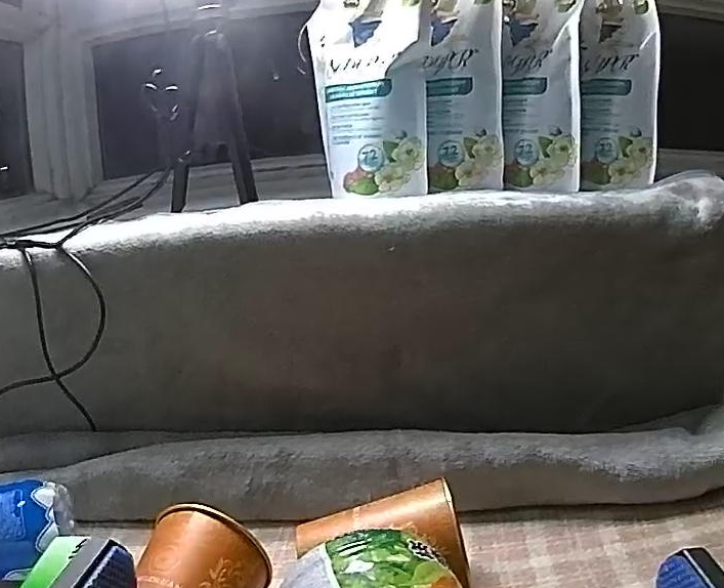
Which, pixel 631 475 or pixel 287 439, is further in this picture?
pixel 287 439

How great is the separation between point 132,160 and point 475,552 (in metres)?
1.10

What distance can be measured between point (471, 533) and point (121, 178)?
3.563 ft

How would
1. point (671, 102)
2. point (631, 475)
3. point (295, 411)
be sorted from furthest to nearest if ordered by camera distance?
point (671, 102), point (295, 411), point (631, 475)

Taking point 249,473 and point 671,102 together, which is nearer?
point 249,473

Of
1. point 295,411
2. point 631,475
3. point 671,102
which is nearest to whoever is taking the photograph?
point 631,475

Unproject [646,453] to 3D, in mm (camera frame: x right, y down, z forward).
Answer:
(187, 101, 375)

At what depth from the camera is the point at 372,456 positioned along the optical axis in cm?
40.1

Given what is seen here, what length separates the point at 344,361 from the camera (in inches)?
16.86

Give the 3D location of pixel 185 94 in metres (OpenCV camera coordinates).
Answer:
(-0.140, -0.161, 0.474)

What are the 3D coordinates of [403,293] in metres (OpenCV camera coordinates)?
(0.028, -0.001, 0.416)

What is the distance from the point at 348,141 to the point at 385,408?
0.733 ft

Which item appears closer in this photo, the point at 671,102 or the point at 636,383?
the point at 636,383

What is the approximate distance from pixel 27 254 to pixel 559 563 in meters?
0.42

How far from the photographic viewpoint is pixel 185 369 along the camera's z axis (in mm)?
434

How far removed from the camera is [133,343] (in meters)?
0.43

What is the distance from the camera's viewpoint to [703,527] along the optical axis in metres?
0.34

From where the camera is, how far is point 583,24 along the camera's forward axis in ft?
1.61

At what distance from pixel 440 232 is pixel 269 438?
0.588 ft

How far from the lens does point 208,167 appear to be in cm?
53.4

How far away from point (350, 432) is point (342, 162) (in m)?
0.23

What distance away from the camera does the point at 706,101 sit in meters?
1.12

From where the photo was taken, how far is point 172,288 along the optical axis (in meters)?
0.42
